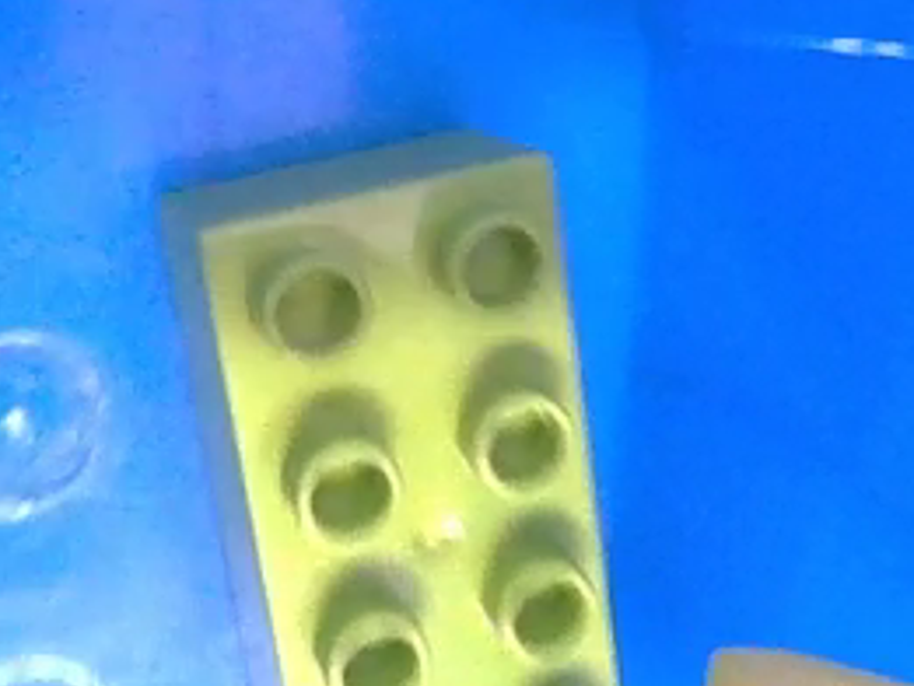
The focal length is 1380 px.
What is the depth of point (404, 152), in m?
0.126
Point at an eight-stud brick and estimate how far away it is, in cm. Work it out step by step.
Position in the image: (407, 502)
Edges: (254, 550), (593, 494)
Size in the image = √((593 - 254)² + (550 - 494)²) = 344 px
Actual size ≈ 3.1 cm
Distance from the camera = focal length · actual size / size in the image = 1380 · 3.1 / 344 = 12.4 cm
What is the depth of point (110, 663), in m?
0.134
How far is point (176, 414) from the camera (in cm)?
13.1
